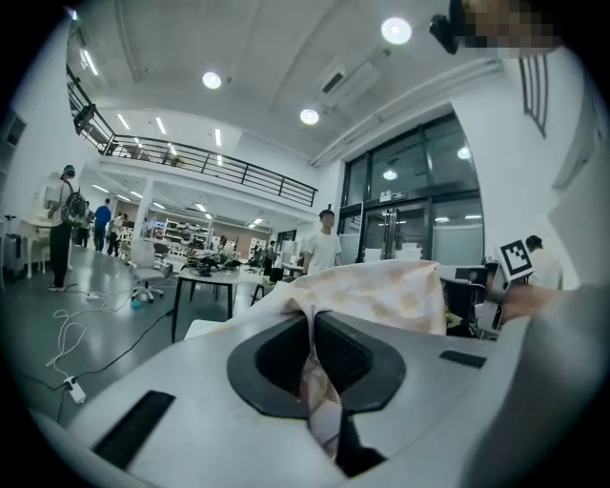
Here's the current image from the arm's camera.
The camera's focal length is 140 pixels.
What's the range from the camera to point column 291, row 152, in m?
4.283 meters

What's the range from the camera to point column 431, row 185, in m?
1.936 meters

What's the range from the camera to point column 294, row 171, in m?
4.406 meters

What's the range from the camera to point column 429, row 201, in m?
1.977 meters

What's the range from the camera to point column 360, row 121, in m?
2.884 meters

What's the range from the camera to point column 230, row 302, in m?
1.287 meters

